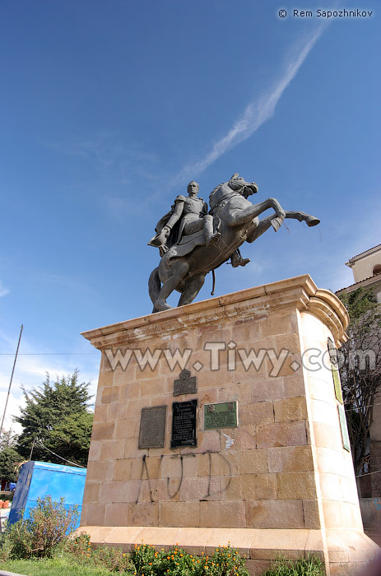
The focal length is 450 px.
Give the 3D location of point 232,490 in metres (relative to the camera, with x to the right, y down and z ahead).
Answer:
(0.52, 2.51, 5.54)

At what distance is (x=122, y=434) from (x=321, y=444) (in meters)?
3.05

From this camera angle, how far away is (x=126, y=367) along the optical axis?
7531 millimetres

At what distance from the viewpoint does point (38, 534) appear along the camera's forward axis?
19.0 ft

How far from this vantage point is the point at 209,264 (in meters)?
8.45

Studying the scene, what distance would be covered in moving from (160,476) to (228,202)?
4.84 meters

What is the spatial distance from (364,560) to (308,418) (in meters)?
1.55

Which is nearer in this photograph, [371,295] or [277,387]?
[277,387]

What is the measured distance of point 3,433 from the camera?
4472cm

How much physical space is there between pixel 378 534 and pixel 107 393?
1413 cm

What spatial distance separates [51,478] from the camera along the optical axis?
1084 centimetres

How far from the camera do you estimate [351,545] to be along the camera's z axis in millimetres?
4887

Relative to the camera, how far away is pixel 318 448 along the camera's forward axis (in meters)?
5.45

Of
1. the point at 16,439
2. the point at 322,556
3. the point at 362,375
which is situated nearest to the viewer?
the point at 322,556

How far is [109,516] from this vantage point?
6.43m

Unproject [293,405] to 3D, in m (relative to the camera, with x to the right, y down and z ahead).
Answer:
(1.29, 1.47, 5.61)

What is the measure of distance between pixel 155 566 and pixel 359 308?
19685 millimetres

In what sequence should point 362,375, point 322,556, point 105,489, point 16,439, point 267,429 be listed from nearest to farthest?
point 322,556
point 267,429
point 105,489
point 362,375
point 16,439

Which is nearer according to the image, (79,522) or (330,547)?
(330,547)

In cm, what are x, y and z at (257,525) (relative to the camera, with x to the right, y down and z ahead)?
(78, 276, 520)

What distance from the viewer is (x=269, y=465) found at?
5426 mm

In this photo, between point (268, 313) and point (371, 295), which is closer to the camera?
point (268, 313)

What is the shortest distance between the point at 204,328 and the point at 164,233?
247 centimetres
